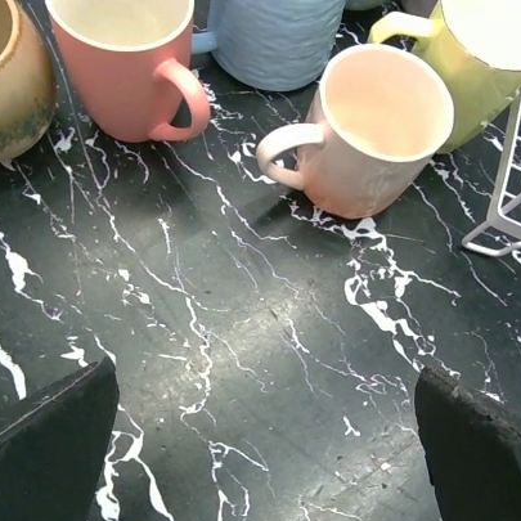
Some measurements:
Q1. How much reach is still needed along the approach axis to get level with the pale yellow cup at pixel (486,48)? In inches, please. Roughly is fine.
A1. About 10in, forward only.

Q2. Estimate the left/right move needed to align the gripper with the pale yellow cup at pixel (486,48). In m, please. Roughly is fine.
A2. From here, 0.13m right.

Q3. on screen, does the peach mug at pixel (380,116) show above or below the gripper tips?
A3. In the picture, the peach mug at pixel (380,116) is above the gripper tips.

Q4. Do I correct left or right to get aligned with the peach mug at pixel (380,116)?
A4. It's right for the peach mug at pixel (380,116).

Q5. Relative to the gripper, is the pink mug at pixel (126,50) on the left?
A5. yes

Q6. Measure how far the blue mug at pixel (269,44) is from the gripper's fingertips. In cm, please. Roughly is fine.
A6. I estimate 30cm.

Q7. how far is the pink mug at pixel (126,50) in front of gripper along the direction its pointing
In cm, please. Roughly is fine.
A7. About 20cm.

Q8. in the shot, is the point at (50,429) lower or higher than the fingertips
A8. In the shot, the point at (50,429) appears lower than the fingertips.

